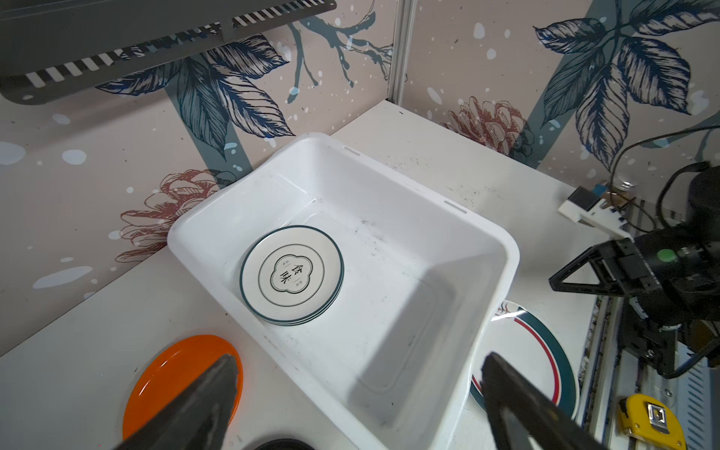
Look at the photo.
If the gripper heads right from where it is now, is it moving toward the orange plate at (186, 360)?
1) No
2) Yes
1) No

Moving the orange plate at (186, 360) toward the white plastic bin at (378, 360): is that a move to the left or to the right in this view?
1) right
2) left
1) right

Which horizontal side of the top white plate at (293, 267) does the robot's hand occupy in the photo?
1) right
2) left
1) right

